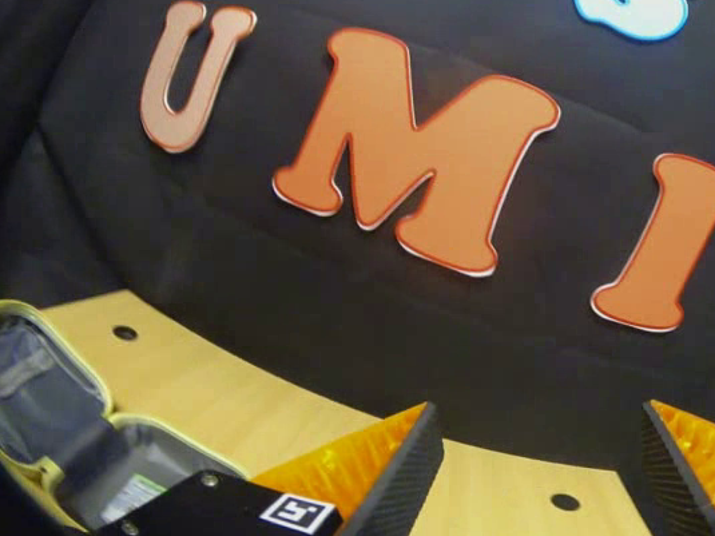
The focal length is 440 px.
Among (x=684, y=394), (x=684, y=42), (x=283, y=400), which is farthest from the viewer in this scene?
(x=283, y=400)

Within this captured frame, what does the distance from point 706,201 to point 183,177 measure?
2.791 feet

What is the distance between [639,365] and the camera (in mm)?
534

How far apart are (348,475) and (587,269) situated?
52.7 cm

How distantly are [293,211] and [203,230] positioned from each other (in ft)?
0.637

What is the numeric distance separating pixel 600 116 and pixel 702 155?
16.7 centimetres

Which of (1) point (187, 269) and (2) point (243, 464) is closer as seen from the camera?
(2) point (243, 464)

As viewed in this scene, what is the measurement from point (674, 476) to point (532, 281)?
505 millimetres

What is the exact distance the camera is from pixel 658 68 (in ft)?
1.375

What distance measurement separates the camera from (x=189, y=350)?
0.781 metres

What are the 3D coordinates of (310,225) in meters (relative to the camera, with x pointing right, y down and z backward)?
(-0.073, -0.070, -0.648)

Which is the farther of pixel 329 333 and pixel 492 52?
pixel 329 333

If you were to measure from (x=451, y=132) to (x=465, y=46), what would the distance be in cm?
14.8

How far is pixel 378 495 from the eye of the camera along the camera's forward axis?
0.097 m

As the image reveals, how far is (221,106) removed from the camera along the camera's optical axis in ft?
2.161

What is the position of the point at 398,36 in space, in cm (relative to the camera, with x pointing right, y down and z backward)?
(3.1, -37.3, -54.1)

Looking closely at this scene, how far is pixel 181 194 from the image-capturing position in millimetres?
726

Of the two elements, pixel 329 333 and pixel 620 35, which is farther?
pixel 329 333

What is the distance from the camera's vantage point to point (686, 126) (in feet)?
1.392

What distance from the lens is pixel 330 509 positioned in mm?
84

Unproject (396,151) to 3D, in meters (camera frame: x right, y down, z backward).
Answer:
(0.048, -0.179, -0.570)

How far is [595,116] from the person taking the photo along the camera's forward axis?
469 millimetres

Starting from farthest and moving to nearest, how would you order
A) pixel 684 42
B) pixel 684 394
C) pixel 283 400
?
pixel 283 400, pixel 684 394, pixel 684 42
